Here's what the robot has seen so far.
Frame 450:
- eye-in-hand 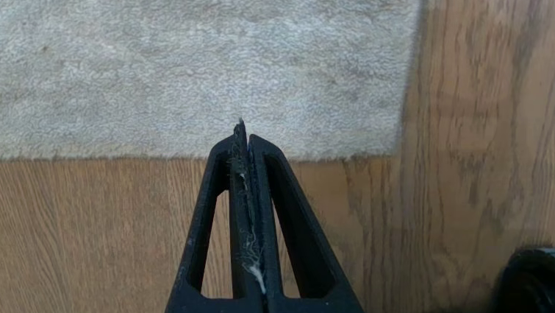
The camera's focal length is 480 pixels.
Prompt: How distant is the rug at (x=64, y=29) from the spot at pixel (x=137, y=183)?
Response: approximately 0.170 metres

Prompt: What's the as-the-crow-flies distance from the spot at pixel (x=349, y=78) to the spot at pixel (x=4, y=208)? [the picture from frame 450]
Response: approximately 0.389 metres

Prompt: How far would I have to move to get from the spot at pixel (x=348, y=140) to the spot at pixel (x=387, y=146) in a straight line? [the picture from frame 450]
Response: approximately 0.042 metres

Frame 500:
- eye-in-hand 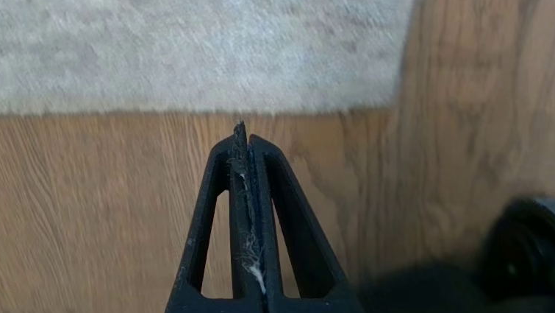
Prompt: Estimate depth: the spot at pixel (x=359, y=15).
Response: approximately 0.433 metres

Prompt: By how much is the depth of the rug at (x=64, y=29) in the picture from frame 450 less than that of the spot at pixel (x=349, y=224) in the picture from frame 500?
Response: 0.152 metres

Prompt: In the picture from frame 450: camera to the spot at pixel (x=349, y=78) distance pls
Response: approximately 0.453 metres

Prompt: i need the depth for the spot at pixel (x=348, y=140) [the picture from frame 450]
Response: approximately 0.472 metres

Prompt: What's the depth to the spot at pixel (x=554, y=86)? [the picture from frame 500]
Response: approximately 0.507 metres

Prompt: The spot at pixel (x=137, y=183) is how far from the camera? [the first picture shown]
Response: approximately 0.488 metres

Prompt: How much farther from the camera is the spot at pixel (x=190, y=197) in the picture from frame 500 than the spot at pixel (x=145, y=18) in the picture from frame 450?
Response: 0.106 metres

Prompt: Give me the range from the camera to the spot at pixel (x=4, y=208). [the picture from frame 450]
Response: approximately 0.484 metres

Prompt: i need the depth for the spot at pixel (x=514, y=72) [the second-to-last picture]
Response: approximately 0.487 metres

